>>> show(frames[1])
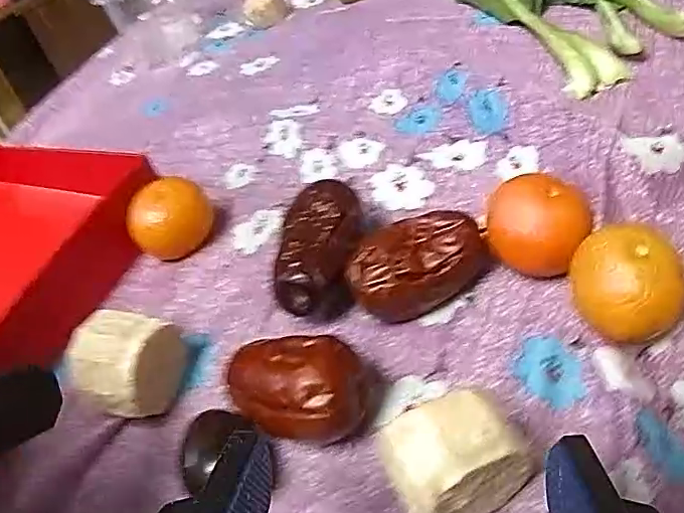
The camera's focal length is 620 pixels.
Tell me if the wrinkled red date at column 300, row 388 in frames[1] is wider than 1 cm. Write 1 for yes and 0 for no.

1

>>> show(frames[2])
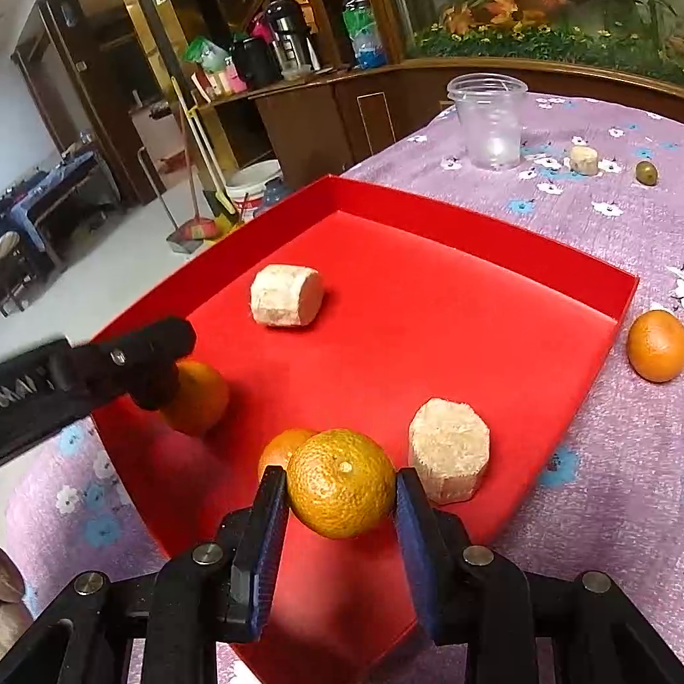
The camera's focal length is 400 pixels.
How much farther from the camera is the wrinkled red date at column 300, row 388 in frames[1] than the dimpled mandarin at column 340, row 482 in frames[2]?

5.3 cm

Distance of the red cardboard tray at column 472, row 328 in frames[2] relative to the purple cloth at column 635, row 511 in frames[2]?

12.2 cm

